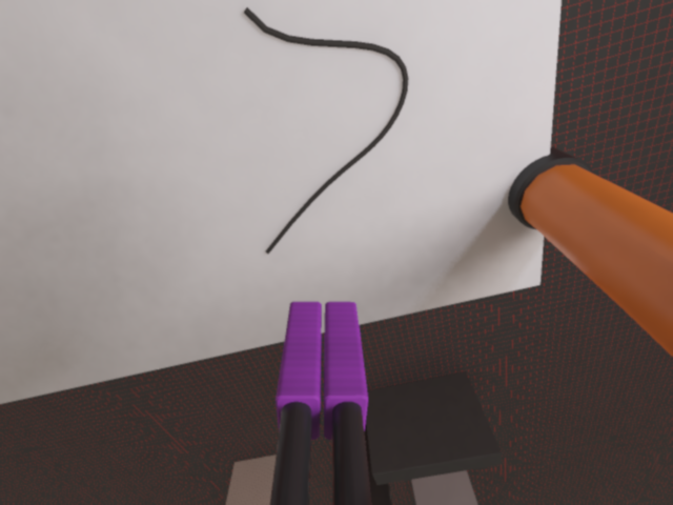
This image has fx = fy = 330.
Input: Depth of the spot at pixel (593, 399) from the viewer in m? Return JSON.
Output: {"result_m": 1.78}
Input: what is distance of the spot at pixel (450, 9) to the camera
[m] Return JSON.
Output: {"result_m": 0.31}
Input: Where along the depth axis is the spot at pixel (109, 471), counting from the camera in m? Return JSON.
Output: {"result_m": 2.01}
